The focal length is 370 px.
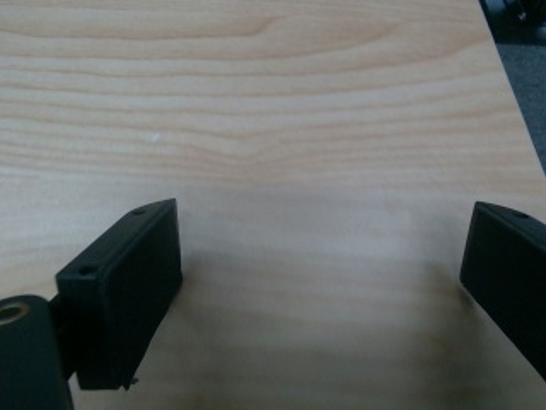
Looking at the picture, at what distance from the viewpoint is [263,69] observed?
5.69 inches

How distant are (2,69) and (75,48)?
27 mm

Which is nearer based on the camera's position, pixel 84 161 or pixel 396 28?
pixel 84 161

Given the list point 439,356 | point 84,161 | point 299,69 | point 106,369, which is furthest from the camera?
point 299,69

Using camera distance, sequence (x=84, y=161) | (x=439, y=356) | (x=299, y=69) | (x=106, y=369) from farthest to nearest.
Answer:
(x=299, y=69) → (x=84, y=161) → (x=439, y=356) → (x=106, y=369)

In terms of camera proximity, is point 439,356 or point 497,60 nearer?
point 439,356

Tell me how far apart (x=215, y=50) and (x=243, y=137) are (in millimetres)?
45

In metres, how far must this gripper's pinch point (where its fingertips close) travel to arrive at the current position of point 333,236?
0.007

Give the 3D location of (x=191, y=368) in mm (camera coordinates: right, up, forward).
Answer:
(-21, -42, 96)

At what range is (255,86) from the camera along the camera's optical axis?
0.140 m

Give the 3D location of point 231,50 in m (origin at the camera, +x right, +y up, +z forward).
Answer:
(-0.017, 0.062, 0.149)

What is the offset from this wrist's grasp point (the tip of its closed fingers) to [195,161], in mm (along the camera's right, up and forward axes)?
(-38, 21, 12)

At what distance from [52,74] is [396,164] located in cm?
13.1

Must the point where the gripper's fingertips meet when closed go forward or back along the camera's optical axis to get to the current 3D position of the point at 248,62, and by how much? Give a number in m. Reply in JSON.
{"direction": "forward", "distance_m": 0.034}

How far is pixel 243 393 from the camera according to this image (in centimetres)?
9.4

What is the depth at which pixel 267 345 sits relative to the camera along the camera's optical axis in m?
0.099

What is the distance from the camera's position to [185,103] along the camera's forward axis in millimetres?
135

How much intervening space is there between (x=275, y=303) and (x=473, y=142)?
9.1cm

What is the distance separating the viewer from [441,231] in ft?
0.377

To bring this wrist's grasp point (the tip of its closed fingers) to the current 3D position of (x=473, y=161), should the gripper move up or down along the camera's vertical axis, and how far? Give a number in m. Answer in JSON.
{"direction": "up", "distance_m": 0.022}

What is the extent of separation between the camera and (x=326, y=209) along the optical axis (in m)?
0.117

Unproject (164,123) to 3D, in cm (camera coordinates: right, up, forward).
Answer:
(-3.8, 2.8, 13.1)

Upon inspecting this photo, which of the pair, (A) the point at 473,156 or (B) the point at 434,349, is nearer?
(B) the point at 434,349

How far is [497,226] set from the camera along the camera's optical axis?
0.263 feet

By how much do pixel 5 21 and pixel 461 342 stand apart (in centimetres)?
20.6

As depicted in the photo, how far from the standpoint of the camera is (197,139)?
0.128 metres

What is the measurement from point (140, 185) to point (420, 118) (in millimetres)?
101
